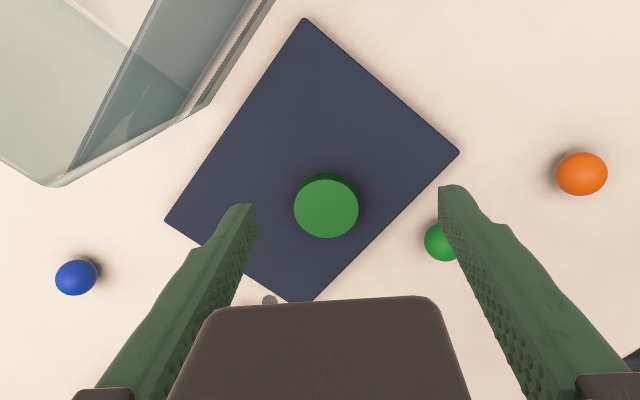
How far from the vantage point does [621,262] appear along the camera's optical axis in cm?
25.9

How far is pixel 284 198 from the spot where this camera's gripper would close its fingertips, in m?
0.084

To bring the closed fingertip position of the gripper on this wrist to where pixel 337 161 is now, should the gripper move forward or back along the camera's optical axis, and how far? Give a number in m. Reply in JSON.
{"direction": "forward", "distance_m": 0.064}

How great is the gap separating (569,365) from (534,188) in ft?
0.638

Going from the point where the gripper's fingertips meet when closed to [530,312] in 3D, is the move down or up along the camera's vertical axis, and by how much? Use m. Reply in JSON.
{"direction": "down", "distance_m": 0.021}

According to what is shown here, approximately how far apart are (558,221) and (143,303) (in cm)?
30.8

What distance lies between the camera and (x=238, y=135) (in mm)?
229

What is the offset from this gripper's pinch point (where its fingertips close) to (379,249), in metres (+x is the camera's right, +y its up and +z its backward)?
(0.031, -0.030, -0.097)

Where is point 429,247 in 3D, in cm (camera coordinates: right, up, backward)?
(7.0, -3.0, -24.1)

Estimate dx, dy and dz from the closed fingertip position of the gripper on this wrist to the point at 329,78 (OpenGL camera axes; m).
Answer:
(-0.006, 0.074, -0.044)

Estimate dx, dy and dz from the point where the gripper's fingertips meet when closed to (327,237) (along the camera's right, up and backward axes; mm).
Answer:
(-6, -19, -73)

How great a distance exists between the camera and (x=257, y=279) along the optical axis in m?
0.272

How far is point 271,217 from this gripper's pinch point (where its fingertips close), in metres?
0.093

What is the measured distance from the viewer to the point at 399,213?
0.245 m

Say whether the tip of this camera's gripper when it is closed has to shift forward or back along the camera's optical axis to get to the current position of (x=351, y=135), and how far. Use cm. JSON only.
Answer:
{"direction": "forward", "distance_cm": 5.7}

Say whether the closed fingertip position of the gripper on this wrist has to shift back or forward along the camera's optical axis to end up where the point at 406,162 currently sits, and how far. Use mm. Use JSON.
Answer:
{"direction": "forward", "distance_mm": 62}

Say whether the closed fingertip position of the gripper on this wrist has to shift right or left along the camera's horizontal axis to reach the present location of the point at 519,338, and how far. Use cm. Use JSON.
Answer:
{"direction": "right", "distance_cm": 3.4}

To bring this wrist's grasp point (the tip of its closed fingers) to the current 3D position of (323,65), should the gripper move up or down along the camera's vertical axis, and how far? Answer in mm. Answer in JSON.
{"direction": "up", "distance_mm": 80}

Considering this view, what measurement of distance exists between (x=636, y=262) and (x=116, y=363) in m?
0.315

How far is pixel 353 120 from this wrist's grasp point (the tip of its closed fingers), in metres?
0.075
